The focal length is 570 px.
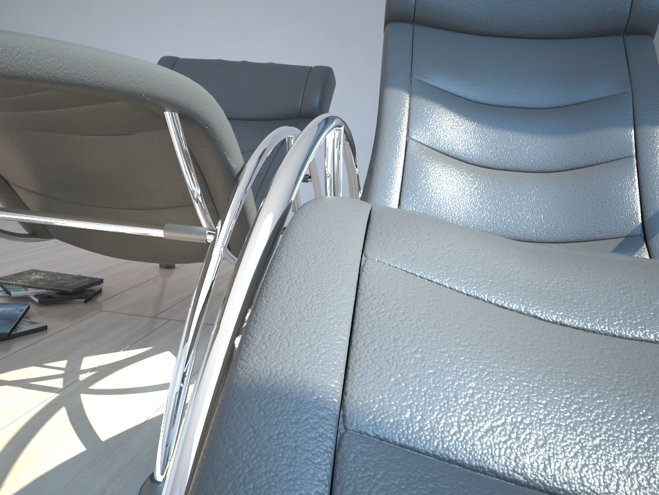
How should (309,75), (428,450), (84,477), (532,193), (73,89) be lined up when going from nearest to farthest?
1. (428,450)
2. (73,89)
3. (84,477)
4. (532,193)
5. (309,75)

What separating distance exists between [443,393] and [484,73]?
4.31 ft

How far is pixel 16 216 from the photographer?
46.3 inches

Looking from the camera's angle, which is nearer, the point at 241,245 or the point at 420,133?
the point at 420,133

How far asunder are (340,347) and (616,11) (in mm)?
1519

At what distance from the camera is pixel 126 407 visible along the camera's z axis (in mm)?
1284

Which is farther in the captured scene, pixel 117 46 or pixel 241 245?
pixel 117 46

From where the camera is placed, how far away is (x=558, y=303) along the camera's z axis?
472 mm

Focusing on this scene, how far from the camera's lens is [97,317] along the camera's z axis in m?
1.90

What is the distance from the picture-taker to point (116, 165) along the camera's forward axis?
4.00 feet

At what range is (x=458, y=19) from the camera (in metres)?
1.57

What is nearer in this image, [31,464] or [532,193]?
[31,464]

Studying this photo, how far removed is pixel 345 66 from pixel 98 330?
9.19ft

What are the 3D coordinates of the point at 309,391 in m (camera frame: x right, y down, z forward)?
(-0.01, 0.08, 0.33)

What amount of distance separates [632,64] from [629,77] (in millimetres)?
50

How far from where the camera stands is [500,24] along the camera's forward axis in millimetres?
1566

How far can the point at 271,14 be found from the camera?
4005 millimetres

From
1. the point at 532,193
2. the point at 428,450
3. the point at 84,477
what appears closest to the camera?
the point at 428,450

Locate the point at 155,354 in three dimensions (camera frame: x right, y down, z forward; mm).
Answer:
(-493, 303, 1615)

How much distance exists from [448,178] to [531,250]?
0.76 meters

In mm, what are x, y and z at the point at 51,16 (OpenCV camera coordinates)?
(-2069, -1715, 4243)

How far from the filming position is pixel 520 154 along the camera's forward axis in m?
1.37

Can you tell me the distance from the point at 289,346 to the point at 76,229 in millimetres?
1345
